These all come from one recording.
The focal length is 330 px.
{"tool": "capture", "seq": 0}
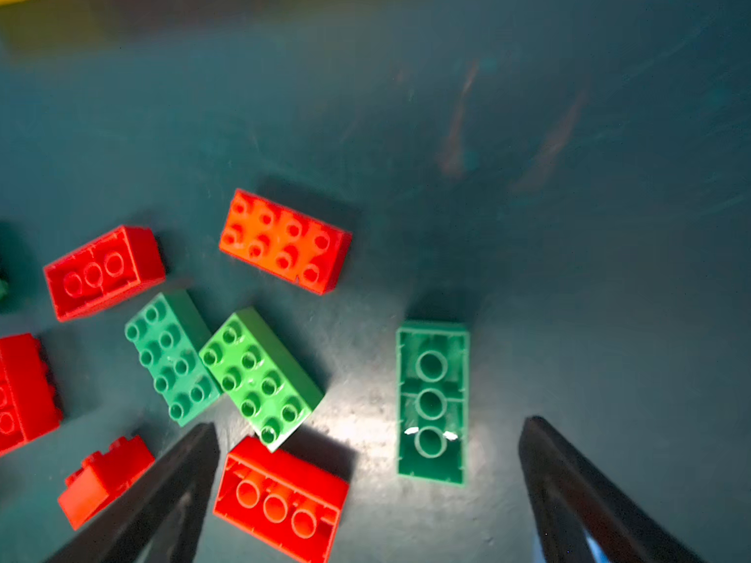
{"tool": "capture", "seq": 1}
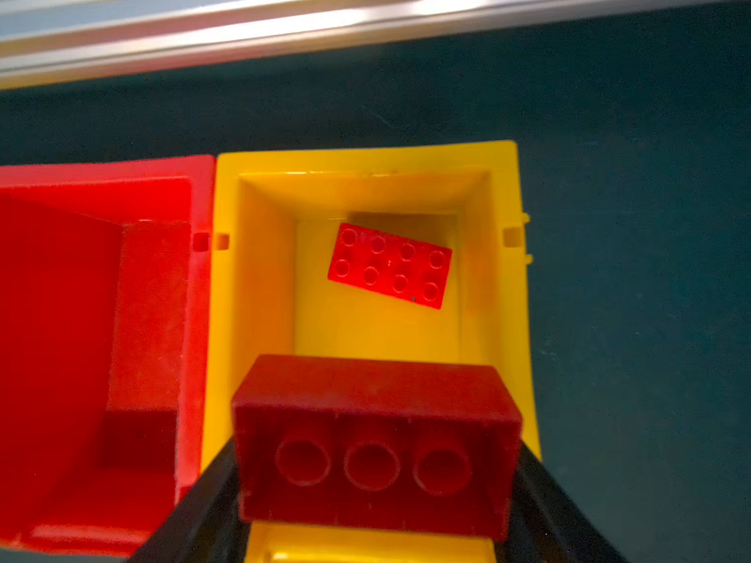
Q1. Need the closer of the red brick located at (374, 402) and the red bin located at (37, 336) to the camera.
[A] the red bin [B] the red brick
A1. B

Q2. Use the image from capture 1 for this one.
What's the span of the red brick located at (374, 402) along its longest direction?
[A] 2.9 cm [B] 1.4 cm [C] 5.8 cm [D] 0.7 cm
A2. C

